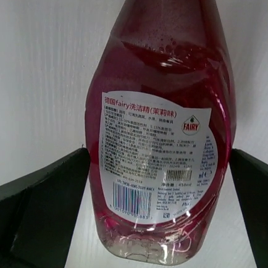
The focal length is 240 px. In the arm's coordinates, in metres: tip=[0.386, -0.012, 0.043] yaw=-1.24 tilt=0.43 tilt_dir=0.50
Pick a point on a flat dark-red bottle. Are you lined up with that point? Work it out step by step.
Flat dark-red bottle: at (160, 140)
Where the gripper would land: (160, 154)
Error right in the image ≈ 0.001 m
Error up in the image ≈ 0.019 m
Image right, in the arm's axes = (cos(yaw), sin(yaw)) = (cos(-1.24), sin(-1.24)) = (0.325, -0.946)
Image up, in the arm's axes = (-sin(yaw), cos(yaw)) = (0.946, 0.325)
Move = error right · image right + error up · image up = 0.001 · (0.325, -0.946) + 0.019 · (0.946, 0.325) = (0.018, 0.005) m
Target = tip + move = (0.386, -0.012) + (0.018, 0.005) = (0.404, -0.007) m
Length of the move = √(0.018² + 0.005²) = 0.019 m
Lined up (within 0.02 m)? 0.019 < 0.02, so yes
